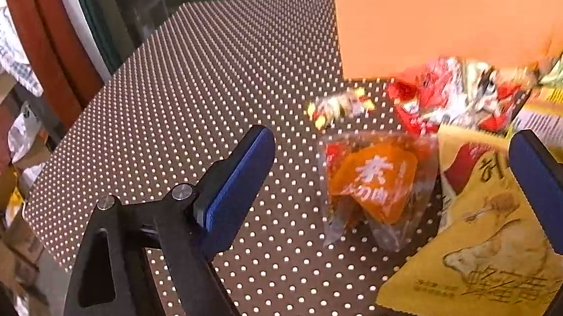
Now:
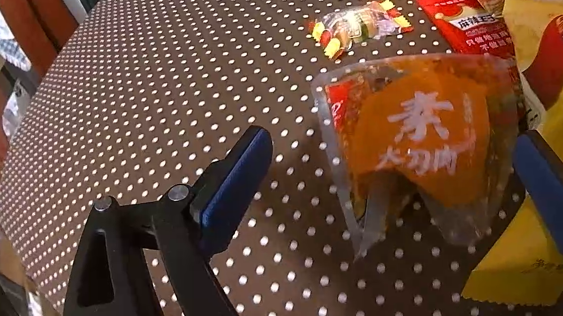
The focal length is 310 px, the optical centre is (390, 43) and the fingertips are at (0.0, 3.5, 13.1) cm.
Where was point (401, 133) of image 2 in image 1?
[359, 177]
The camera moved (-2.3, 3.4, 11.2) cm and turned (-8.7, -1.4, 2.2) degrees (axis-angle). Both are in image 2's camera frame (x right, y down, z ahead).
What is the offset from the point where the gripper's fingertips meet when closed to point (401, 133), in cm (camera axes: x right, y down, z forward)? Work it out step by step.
In image 1: (359, 177)
Lens distortion: too large to triangulate
Estimated depth ≈ 11.5 cm
Right of the camera = (x − centre x) × depth ÷ focal length = (401 − 390) × 11.5 ÷ 310 = 0.4 cm
Down from the camera = (y − centre y) × depth ÷ focal length = (133 − 43) × 11.5 ÷ 310 = 3.3 cm
Offset = (right, down, depth) − fingertips = (0.4, 3.3, 11.5) − (0.0, 3.5, 13.1) = (0.4, -0.2, -1.6) cm
Between the fingers? yes
